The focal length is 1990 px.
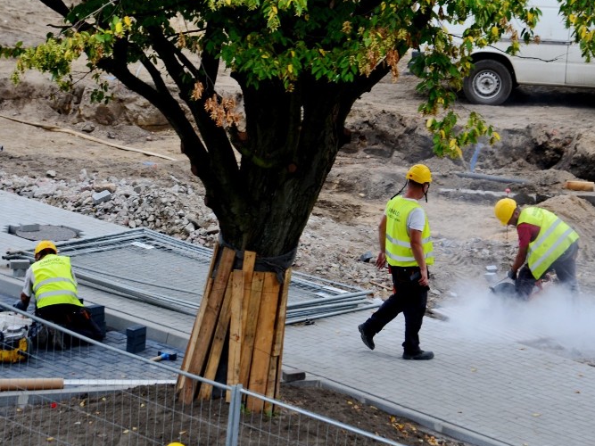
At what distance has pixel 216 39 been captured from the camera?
13.9 meters

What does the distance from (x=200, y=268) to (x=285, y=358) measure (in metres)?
6.05

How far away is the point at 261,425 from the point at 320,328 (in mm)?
6997

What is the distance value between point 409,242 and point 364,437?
4359 millimetres

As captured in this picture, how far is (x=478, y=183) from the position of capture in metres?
36.9

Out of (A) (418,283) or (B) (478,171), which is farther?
(B) (478,171)

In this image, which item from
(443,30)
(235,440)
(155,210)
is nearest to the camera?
(235,440)

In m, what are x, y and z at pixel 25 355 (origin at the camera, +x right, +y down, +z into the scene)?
(-2.51, 1.22, 18.37)

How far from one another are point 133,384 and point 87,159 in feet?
75.3

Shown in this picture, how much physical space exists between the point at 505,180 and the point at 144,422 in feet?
73.6

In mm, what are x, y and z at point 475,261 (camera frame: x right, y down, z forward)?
(2528, 550, 28264)

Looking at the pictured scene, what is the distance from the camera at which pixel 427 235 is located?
18.9m

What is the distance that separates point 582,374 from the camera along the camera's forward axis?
64.6 ft

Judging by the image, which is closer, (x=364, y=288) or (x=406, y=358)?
(x=406, y=358)

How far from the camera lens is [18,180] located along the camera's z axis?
33.9 m

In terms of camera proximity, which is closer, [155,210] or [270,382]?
[270,382]

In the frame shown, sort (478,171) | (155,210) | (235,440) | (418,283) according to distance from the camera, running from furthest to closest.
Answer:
1. (478,171)
2. (155,210)
3. (418,283)
4. (235,440)

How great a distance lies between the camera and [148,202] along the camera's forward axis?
3079 cm

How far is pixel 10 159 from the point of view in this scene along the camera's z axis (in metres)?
37.1

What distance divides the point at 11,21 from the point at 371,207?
21.5 metres

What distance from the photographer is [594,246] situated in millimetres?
30076

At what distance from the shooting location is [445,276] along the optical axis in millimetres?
27240

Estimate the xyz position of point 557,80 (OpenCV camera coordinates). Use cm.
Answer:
(534, -293, 4108)
